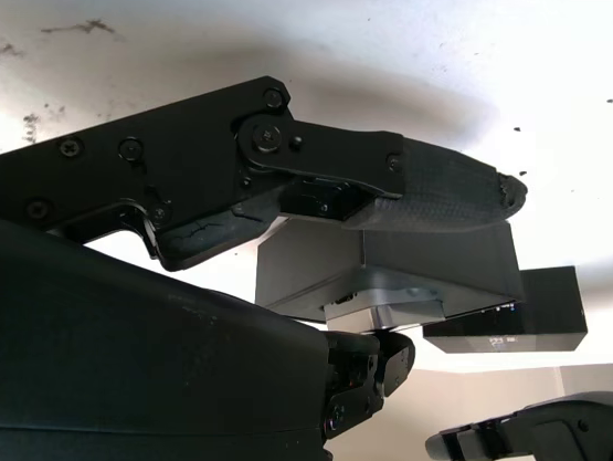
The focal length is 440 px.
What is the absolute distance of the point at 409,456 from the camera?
39.88 inches

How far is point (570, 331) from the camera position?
249 millimetres

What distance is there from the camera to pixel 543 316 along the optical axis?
0.253 metres

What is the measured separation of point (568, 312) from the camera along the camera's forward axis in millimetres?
251

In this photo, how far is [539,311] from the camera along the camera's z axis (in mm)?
255

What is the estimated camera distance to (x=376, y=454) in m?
0.990

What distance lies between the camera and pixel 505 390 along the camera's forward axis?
116.6 centimetres

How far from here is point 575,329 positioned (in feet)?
0.816
